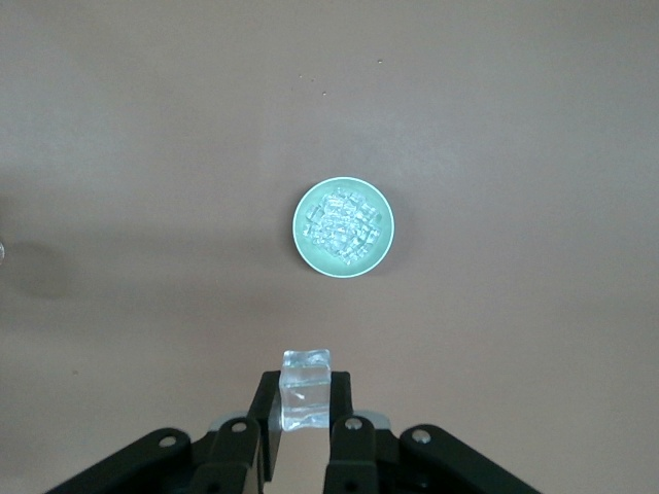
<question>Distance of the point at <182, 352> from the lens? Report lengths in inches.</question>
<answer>Around 23.7in</answer>
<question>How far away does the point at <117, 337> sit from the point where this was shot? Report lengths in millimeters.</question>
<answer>Around 597mm</answer>
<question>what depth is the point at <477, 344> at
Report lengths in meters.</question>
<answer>Around 0.613m</answer>
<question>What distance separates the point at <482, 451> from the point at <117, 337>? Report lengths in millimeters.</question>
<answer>Around 602mm</answer>
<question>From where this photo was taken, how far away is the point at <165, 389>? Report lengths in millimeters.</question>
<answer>Around 611mm</answer>
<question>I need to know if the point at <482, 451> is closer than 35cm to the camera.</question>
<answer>No</answer>
